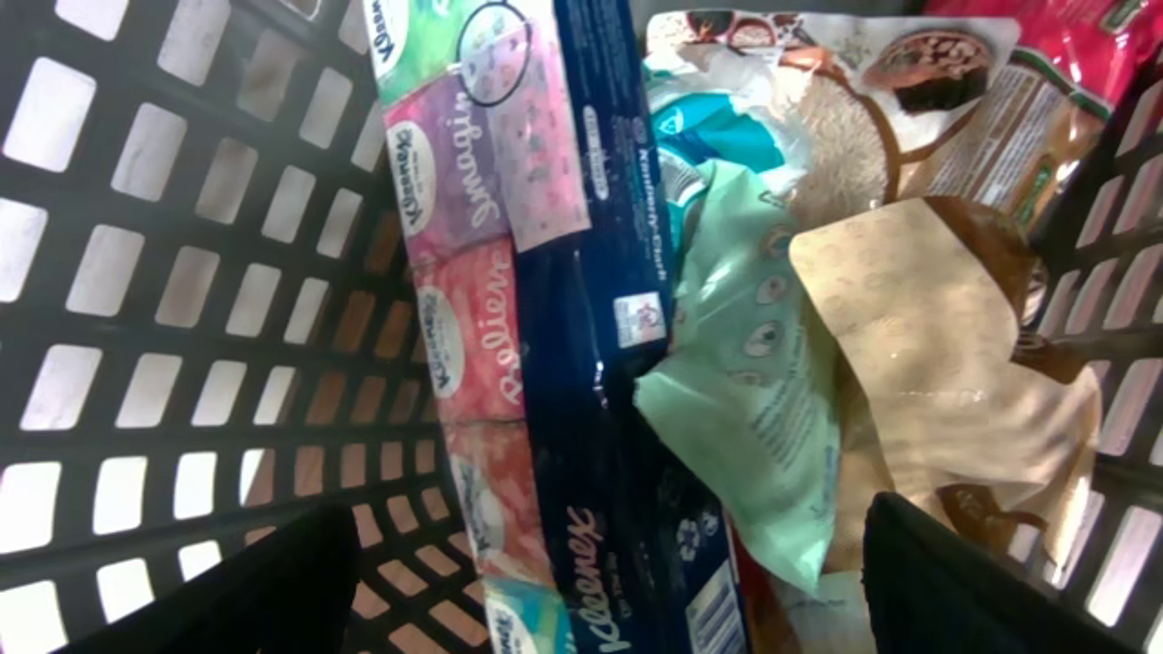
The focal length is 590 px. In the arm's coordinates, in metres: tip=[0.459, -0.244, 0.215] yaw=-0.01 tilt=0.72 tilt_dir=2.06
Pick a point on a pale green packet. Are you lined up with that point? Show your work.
Pale green packet: at (733, 398)
Going straight down, the gripper lands at: (682, 492)
Error right in the image ≈ 0.016 m
Error up in the image ≈ 0.024 m
Image right, in the arm's axes = (cos(yaw), sin(yaw)) = (cos(-0.01), sin(-0.01)) = (1.000, -0.010)
Image up, in the arm's axes = (-sin(yaw), cos(yaw)) = (0.010, 1.000)
Move = error right × image right + error up × image up = 0.016 × (1.000, -0.010) + 0.024 × (0.010, 1.000) = (0.016, 0.024) m
New position = tip + move = (0.459, -0.244) + (0.016, 0.024) = (0.475, -0.220) m
Distance to move = √(0.016² + 0.024²) = 0.029 m
Lined up (within 0.02 m)? 0.029 ≥ 0.02, so no
